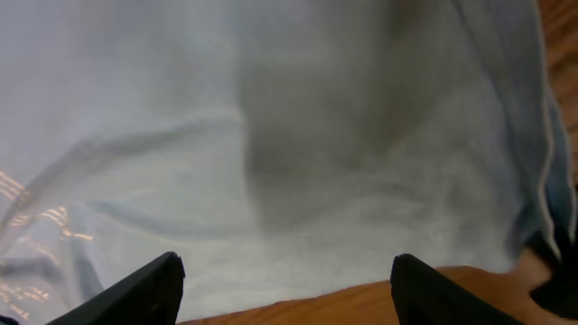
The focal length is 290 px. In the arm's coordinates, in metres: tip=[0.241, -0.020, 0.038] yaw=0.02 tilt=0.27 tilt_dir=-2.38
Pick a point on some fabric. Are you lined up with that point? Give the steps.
Fabric: pixel (270, 135)
Going straight down, the gripper lands at: (307, 177)
Offset right in the image: about -0.018 m
Offset up in the image: about 0.019 m
Image right, in the arm's axes = (cos(yaw), sin(yaw)) = (cos(0.02), sin(0.02)) = (1.000, 0.020)
Image up, in the arm's axes = (-sin(yaw), cos(yaw)) = (-0.020, 1.000)
Move = offset right * image right + offset up * image up = -0.018 * (1.000, 0.020) + 0.019 * (-0.020, 1.000) = (-0.018, 0.019) m
New position = tip + move = (0.241, -0.020) + (-0.018, 0.019) = (0.223, -0.001) m
Length of the move = sqrt((-0.018)^2 + 0.019^2) = 0.026 m
Lined up (within 0.02 m)? 0.026 >= 0.02, so no
